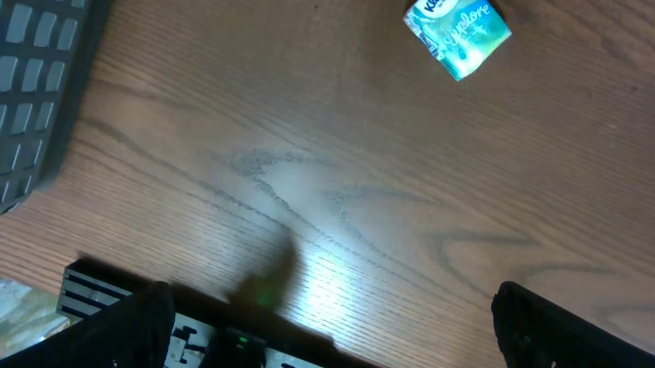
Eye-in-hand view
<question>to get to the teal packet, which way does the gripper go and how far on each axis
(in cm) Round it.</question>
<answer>right 11, then up 7, then forward 23</answer>
